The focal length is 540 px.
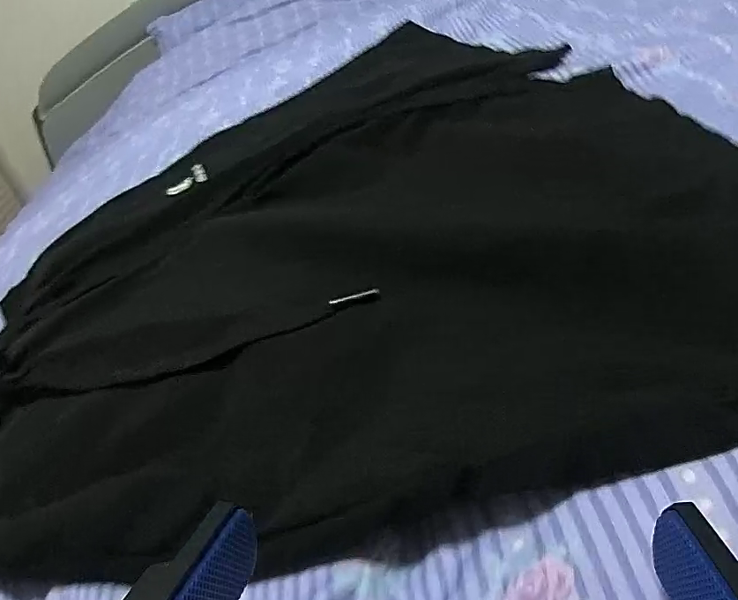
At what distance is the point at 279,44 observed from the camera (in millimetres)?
1255

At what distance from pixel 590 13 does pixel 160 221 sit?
1.373 ft

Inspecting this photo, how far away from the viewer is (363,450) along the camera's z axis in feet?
0.557

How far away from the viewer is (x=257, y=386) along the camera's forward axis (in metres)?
0.217

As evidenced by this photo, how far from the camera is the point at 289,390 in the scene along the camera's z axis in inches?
8.19

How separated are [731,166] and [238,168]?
319 millimetres

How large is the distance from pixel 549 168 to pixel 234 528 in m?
0.204

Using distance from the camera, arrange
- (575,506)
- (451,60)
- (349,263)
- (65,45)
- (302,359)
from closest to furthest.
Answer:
(575,506)
(302,359)
(349,263)
(451,60)
(65,45)

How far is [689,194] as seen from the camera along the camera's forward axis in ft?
0.597

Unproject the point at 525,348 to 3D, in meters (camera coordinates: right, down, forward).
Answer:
(0.052, 0.016, 0.174)

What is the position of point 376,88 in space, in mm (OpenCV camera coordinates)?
(2, -173, 421)

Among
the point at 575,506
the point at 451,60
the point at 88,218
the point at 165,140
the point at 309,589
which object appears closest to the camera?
the point at 575,506

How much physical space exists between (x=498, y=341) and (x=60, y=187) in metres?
1.139

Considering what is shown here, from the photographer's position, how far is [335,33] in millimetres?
777

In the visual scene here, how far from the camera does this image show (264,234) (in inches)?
11.66

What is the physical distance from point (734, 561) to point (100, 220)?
0.527 meters

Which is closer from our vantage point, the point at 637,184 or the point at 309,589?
the point at 309,589

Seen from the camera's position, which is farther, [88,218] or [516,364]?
[88,218]

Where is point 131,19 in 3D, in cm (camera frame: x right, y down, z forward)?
(-90.9, -103.7, 168.2)

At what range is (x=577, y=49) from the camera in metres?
0.359

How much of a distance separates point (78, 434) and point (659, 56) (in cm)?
41.2

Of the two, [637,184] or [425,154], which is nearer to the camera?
[637,184]

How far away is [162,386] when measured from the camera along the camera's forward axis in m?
0.238
